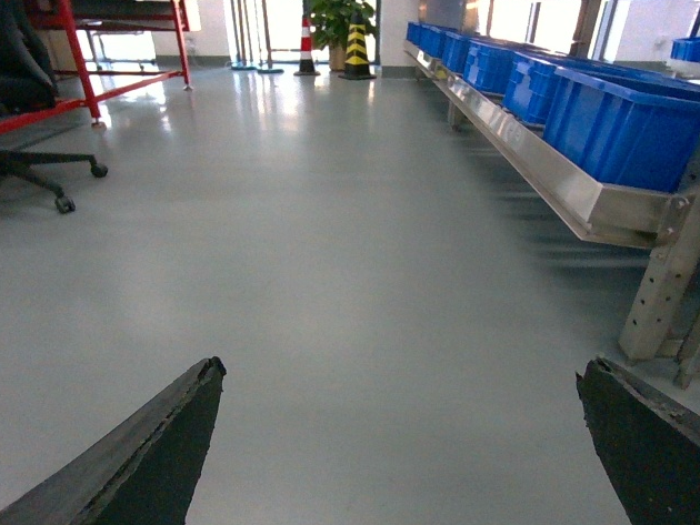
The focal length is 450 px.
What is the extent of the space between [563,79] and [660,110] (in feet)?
0.996

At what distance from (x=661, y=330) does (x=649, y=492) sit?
37.49 inches

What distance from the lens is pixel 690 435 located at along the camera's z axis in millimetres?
70

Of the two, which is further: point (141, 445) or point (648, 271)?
point (648, 271)

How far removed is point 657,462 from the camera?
2.95 inches

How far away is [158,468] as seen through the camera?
7.8 cm

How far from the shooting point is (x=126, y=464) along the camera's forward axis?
70 mm

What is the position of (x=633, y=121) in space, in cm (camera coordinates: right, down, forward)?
(48.9, -24.3, 75.8)

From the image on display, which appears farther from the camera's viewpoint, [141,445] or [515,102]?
[515,102]

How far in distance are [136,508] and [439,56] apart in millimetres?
2732

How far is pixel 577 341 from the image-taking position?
0.975 metres

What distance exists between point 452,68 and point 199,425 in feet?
7.202

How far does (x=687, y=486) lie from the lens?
0.069m

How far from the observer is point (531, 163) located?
106.2 centimetres

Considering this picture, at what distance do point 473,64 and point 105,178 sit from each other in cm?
157.5

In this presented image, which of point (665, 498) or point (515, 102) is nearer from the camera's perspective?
point (665, 498)

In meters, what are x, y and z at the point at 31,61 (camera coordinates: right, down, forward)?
(-1.063, -0.673, 1.520)

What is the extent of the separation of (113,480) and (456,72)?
219.2cm

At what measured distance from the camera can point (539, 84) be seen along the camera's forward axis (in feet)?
3.906

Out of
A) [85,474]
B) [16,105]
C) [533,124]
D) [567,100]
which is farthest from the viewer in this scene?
[16,105]

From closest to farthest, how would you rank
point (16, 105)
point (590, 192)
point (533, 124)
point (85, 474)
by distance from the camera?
point (85, 474), point (590, 192), point (533, 124), point (16, 105)

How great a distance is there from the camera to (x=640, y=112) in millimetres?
748

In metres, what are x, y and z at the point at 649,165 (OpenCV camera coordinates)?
(0.538, -0.174, 0.789)
